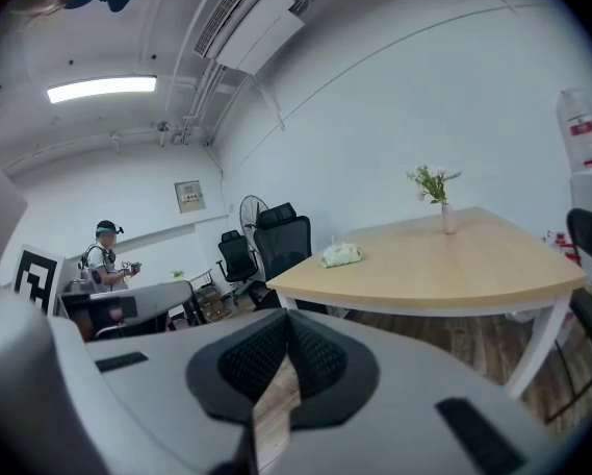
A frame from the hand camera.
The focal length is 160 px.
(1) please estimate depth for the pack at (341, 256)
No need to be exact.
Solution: 62 centimetres
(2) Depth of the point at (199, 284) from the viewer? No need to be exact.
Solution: 224 centimetres
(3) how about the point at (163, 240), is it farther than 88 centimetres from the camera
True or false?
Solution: true
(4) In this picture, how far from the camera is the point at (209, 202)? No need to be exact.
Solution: 256 centimetres
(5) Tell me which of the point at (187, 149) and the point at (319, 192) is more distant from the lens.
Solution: the point at (187, 149)
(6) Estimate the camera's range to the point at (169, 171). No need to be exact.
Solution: 208 centimetres
